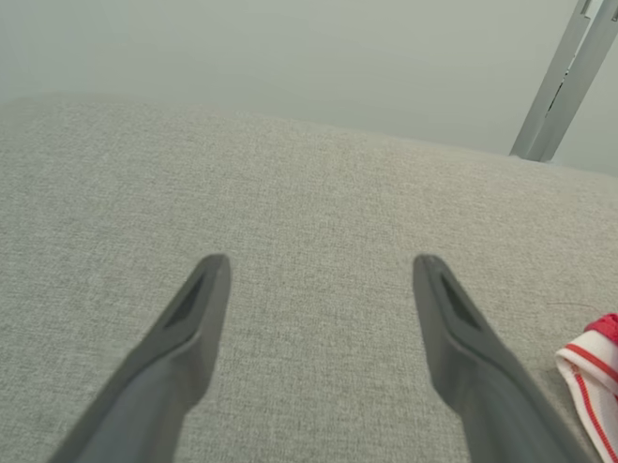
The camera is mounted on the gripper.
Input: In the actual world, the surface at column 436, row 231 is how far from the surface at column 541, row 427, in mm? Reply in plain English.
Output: Straight line: 243 millimetres.
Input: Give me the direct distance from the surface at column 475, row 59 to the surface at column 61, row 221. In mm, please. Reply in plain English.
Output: Roughly 641 millimetres.
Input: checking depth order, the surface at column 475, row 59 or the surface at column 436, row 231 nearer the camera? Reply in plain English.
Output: That would be the surface at column 436, row 231.
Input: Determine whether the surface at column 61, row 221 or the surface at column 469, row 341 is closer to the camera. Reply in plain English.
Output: The surface at column 469, row 341 is nearer the lens.
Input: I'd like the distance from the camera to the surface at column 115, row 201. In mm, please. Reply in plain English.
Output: Close to 282 millimetres.
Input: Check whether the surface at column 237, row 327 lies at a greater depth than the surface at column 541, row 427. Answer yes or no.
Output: Yes
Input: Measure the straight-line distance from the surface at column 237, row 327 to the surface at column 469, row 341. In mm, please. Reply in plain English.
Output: 154 millimetres or so.
